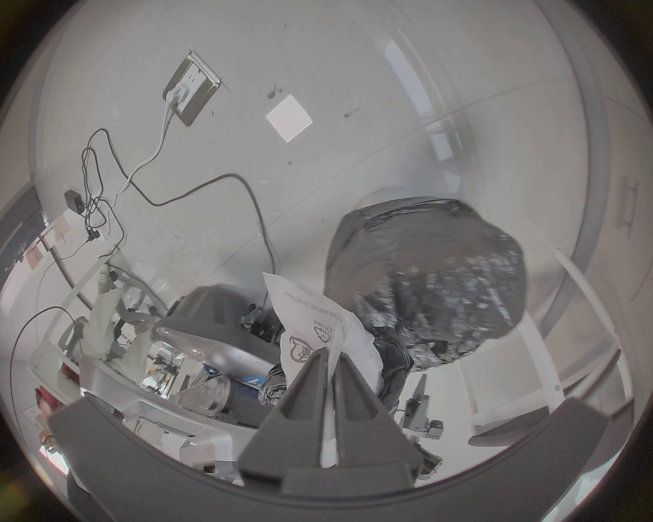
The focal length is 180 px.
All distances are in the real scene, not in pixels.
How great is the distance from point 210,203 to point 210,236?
10.6cm

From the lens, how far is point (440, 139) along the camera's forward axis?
9.35 inches

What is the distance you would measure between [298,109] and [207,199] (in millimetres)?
287

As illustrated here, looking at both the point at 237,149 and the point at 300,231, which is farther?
the point at 300,231

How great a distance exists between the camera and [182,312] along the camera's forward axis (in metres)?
0.466

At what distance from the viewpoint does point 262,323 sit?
55.2cm

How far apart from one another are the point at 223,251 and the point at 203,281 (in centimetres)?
21.1

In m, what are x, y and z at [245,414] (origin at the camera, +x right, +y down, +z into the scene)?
(-0.209, 0.396, 0.335)

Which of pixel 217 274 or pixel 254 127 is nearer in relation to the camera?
pixel 254 127

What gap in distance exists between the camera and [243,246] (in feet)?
1.447

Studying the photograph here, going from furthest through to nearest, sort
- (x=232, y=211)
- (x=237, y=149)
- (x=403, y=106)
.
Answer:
(x=232, y=211) > (x=237, y=149) > (x=403, y=106)

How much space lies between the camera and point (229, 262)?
1.597 ft

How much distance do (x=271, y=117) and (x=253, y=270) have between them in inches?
15.46

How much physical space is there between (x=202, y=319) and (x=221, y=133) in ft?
1.512

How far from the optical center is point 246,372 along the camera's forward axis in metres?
0.390

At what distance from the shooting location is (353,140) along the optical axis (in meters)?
0.265

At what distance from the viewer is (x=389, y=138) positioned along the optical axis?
254 mm

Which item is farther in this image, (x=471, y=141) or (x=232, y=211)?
(x=232, y=211)

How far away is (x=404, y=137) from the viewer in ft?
0.815

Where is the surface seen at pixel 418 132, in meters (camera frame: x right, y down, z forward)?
(0.158, -0.222, 0.239)

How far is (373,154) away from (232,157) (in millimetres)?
271

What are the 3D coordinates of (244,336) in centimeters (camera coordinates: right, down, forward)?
(-21.1, 19.3, 40.4)

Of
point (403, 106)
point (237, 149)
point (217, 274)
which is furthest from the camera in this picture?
point (217, 274)
